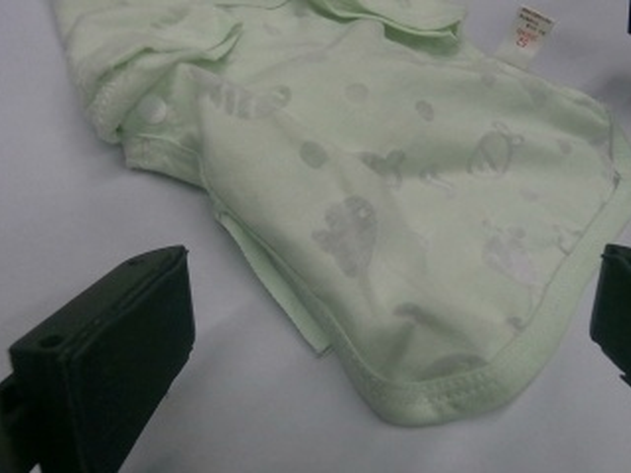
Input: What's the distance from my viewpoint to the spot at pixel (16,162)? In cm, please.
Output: Depth: 13.8 centimetres.
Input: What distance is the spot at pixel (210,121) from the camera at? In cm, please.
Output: Roughly 13.1 centimetres.
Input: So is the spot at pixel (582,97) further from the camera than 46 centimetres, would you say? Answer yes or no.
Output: no
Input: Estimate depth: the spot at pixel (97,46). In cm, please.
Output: About 15.0 centimetres.
